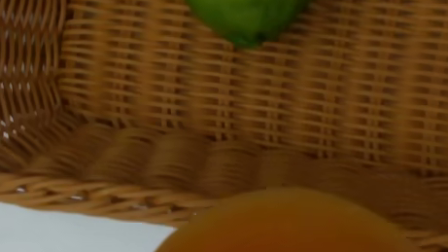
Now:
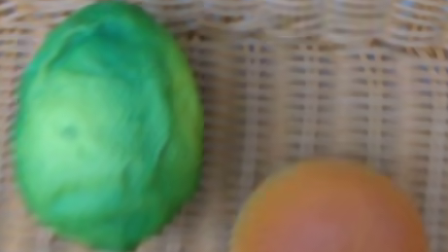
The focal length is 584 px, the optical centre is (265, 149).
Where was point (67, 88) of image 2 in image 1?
out of view
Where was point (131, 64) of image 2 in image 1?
out of view
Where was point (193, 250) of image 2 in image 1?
[299, 60]
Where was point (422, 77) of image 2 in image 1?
out of view
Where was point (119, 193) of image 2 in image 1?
out of view
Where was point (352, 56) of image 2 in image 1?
out of view
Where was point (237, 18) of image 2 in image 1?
out of view
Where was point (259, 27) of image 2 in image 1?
out of view
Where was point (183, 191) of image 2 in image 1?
out of view
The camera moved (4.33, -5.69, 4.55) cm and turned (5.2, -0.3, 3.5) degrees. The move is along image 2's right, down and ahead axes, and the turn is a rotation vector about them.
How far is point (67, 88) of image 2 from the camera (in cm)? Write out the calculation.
Match in image 1: out of view, so can't triangulate
Estimated depth ≈ 17.9 cm
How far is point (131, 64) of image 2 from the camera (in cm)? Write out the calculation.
Match in image 1: out of view, so can't triangulate
Estimated depth ≈ 18.5 cm
